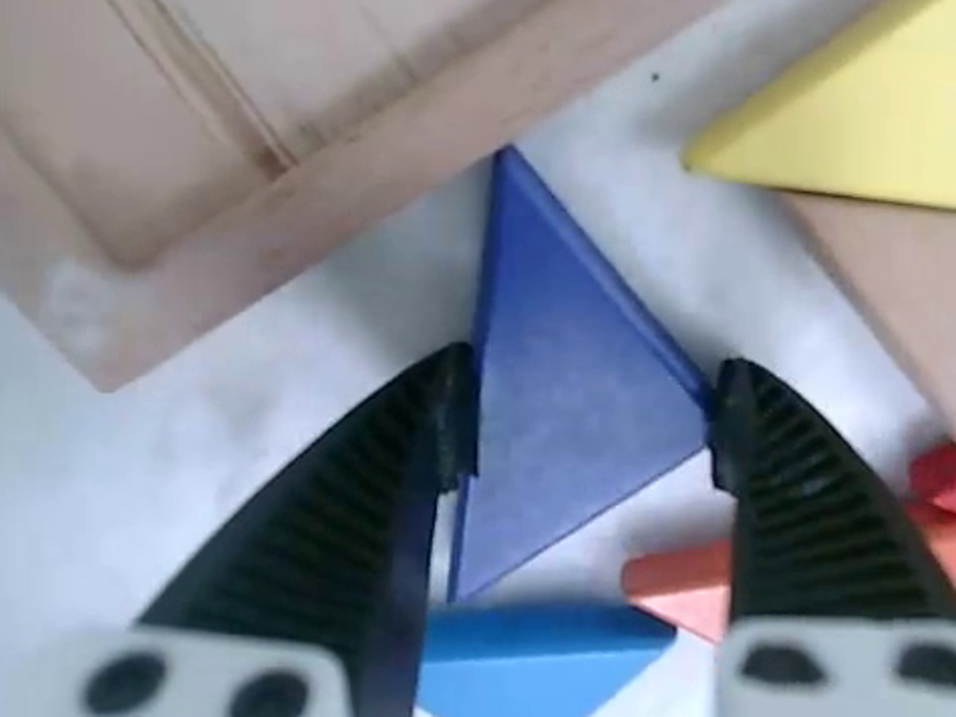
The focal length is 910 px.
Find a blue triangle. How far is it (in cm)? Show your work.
Position in the image: (594, 397)
Edges: (479, 374), (705, 397)
Apparent span = √((705 − 479)² + (397 − 374)²) = 227 px
True span ≈ 3.1 cm
Distance = focal length × true span / apparent span = 910 × 3.1 / 227 = 12.4 cm
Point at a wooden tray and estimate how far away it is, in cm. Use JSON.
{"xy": [204, 45], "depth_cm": 10.7}
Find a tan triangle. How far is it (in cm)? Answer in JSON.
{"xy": [946, 287], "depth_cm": 11.1}
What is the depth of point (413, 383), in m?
0.11
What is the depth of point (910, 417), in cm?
13.1
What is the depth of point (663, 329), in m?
0.12
